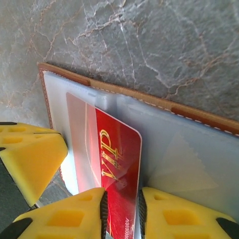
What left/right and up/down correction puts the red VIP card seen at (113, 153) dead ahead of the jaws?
0.5 centimetres left, then 1.9 centimetres up
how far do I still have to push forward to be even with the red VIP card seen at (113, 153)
0.8 centimetres
